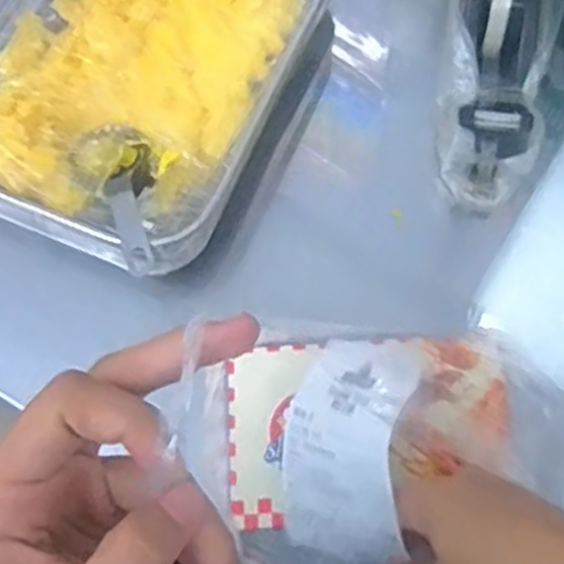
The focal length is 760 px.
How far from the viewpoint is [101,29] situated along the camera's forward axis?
59.4cm

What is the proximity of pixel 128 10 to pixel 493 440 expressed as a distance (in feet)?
1.368

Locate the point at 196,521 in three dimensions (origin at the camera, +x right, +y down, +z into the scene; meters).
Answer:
(-0.028, 0.080, 0.265)

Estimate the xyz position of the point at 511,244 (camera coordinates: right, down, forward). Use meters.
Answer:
(0.170, -0.028, 0.549)

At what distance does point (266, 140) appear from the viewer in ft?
2.040

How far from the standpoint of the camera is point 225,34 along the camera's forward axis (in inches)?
23.33

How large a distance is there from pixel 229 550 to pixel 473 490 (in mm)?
156

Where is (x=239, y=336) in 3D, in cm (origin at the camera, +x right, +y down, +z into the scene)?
(-1.4, 1.8, 26.1)

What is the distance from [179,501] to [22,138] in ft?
1.217

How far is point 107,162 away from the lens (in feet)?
1.784

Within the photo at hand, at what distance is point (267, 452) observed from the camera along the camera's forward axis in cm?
47.6

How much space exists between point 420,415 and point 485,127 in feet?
0.655

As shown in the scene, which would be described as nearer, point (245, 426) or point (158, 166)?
point (245, 426)

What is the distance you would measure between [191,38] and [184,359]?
0.397 m

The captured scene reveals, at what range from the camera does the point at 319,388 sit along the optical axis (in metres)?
0.443

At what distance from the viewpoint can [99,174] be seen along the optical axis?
541mm

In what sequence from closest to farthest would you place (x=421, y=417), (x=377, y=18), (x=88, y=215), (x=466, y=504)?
(x=466, y=504) < (x=421, y=417) < (x=88, y=215) < (x=377, y=18)

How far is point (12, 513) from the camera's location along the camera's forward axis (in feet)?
0.776

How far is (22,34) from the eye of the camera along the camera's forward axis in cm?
58.1

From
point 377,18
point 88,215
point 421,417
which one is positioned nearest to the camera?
point 421,417

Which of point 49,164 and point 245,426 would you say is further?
point 49,164

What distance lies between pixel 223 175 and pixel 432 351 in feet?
0.612
